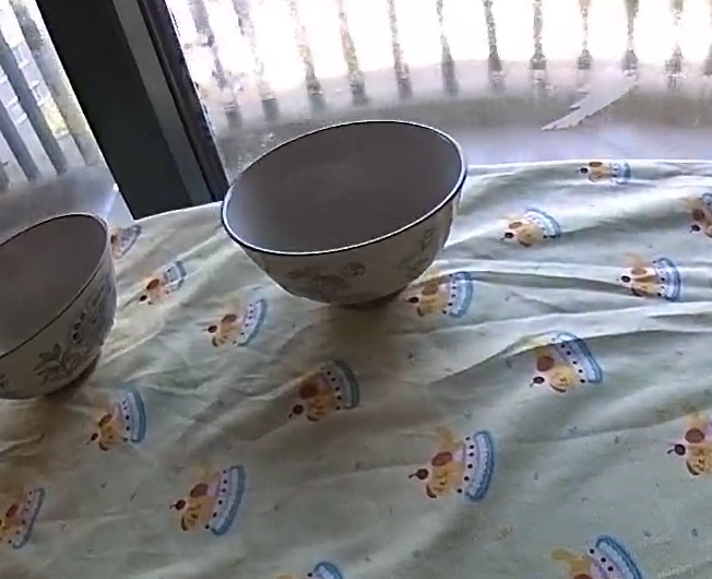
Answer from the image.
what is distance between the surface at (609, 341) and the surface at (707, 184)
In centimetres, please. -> ~16.9 cm
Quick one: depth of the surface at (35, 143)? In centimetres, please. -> I'd say 221.6 cm.
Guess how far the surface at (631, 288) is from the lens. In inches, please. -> I'd estimate 13.6 in.
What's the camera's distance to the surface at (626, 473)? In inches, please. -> 10.4 in, roughly.
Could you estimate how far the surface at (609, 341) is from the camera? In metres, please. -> Its depth is about 0.319 m.
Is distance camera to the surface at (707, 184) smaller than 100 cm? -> yes
